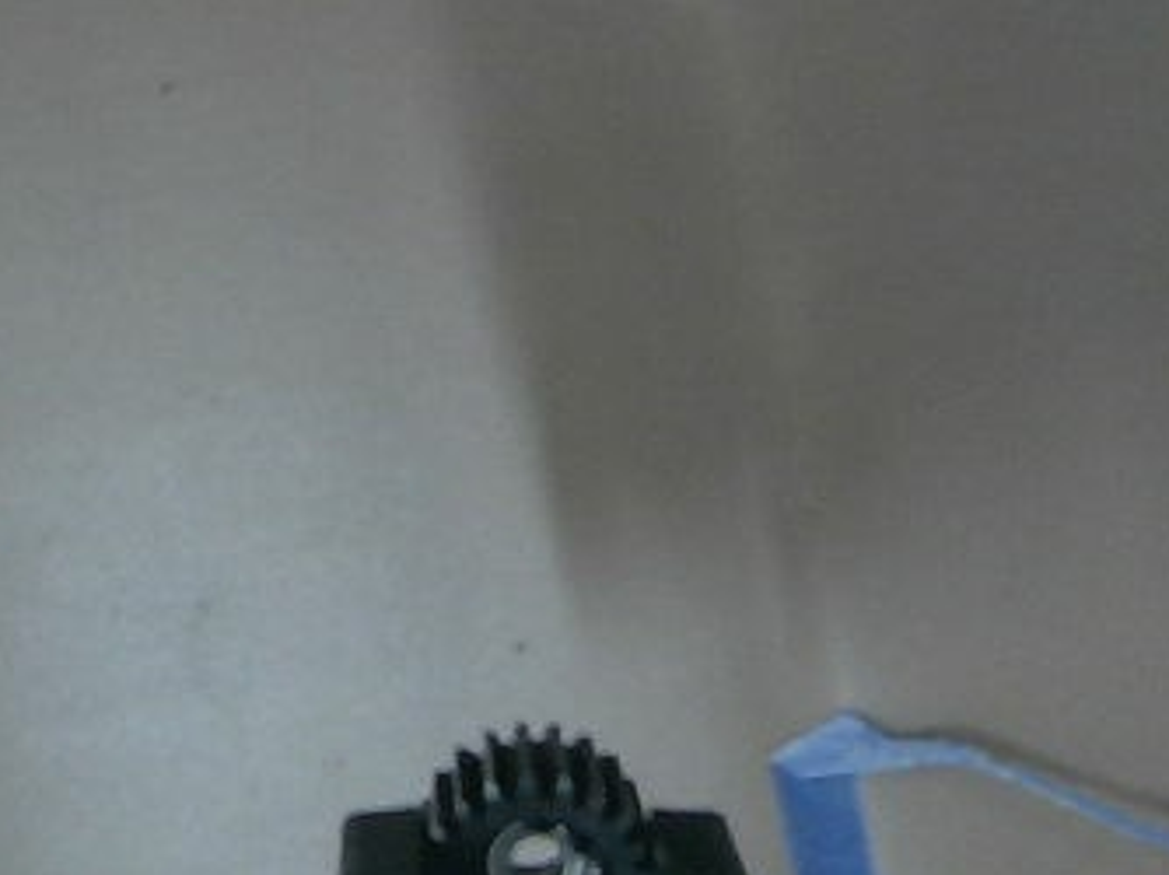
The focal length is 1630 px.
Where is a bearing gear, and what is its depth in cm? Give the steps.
Position in the image: (540, 873)
Opposite edges: (425, 855), (649, 855)
Apparent span = 649 - 425 = 224 px
Actual span ≈ 2.1 cm
Distance = focal length · actual span / apparent span = 1630 · 2.1 / 224 = 15.3 cm
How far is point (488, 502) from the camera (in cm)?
20.2
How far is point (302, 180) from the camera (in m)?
0.199
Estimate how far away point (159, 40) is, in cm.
19.9
